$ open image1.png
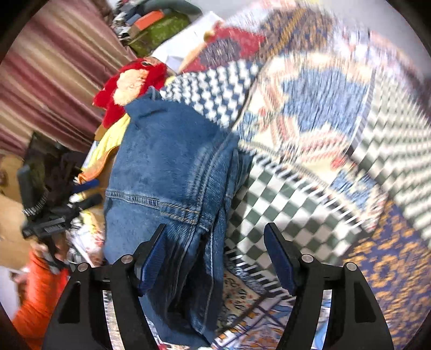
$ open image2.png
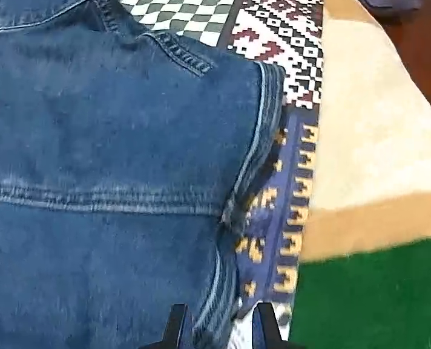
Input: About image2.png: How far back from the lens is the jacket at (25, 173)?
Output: It's 19 cm away.
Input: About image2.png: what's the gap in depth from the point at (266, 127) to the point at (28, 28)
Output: by 6 cm
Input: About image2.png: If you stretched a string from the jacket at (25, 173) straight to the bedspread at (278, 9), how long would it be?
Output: Around 23 cm.
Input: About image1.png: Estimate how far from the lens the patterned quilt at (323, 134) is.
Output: Depth: 15 cm.
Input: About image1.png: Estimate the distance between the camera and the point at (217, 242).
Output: I'd say 14 cm.
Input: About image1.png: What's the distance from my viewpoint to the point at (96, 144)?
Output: The camera is 74 cm from the point at (96, 144).
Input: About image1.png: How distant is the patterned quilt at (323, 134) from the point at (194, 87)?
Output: The distance is about 24 cm.
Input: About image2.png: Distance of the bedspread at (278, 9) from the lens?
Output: Looks like 28 cm.
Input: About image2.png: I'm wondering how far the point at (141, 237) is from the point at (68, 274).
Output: Best guess: 4 cm.
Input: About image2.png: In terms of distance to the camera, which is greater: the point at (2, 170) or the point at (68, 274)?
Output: I think the point at (2, 170).
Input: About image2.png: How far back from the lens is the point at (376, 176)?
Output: Roughly 20 cm from the viewpoint.
